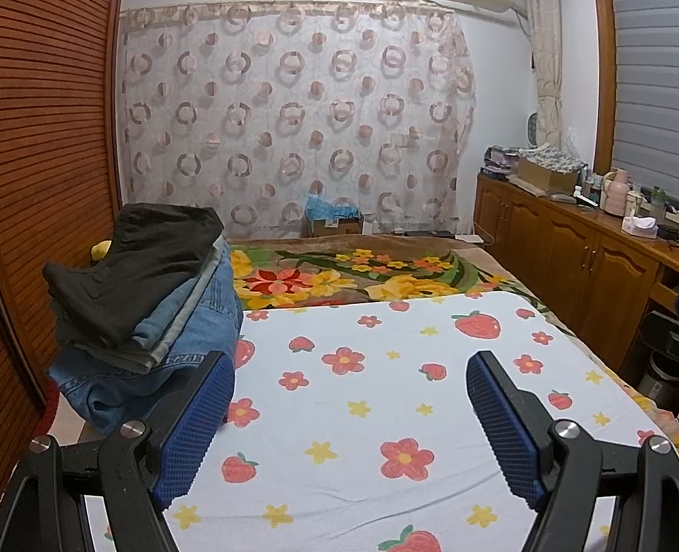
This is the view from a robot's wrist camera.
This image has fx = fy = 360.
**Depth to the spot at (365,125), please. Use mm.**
It's about 2265 mm away.

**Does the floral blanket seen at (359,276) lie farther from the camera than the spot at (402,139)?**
No.

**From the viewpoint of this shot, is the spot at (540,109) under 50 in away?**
No.

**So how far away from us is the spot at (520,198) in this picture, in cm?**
I'd estimate 192.9 cm.

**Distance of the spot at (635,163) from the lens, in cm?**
Close to 142.5 cm.

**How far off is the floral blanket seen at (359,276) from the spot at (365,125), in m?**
1.362 m

